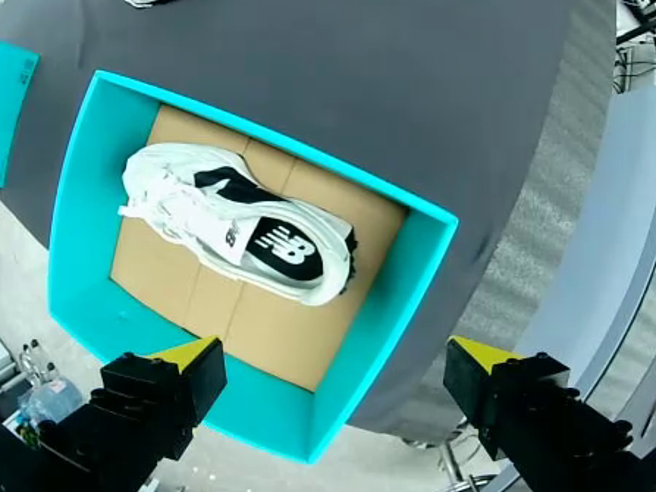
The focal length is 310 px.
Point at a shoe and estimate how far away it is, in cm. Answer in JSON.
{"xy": [197, 194], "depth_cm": 26.7}
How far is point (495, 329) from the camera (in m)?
0.389
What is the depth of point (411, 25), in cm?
33.4
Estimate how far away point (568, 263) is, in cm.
37.8
